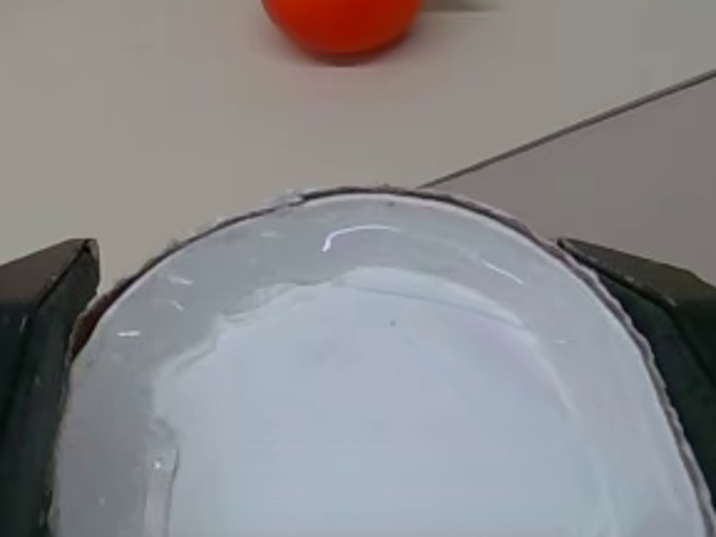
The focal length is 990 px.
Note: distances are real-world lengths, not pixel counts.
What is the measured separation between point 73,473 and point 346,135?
179mm

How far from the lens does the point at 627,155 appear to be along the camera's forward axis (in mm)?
233

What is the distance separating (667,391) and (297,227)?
0.03 metres

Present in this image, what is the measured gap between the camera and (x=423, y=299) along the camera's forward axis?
0.08 m

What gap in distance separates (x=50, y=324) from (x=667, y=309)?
0.163 feet

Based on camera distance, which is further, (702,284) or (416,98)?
(416,98)

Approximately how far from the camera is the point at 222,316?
8.2cm

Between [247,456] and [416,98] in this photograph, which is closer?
[247,456]

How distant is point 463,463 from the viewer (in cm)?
7.4

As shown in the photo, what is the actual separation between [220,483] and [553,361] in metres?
0.03

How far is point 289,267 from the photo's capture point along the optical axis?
0.09 m

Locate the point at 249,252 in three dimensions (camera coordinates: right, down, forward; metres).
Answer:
(-0.010, -0.001, 0.086)

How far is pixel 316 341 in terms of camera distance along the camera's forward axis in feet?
0.27

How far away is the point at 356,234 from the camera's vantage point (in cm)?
8.6

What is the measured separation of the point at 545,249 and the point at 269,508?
0.100 ft

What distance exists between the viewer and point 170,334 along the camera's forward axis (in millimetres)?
80

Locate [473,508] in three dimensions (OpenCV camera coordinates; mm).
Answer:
(8, 17, 72)

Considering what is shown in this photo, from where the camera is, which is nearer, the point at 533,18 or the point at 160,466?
the point at 160,466

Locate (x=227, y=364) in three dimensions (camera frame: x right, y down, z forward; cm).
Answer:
(-1.1, 0.8, 7.9)

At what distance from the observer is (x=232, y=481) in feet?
0.24
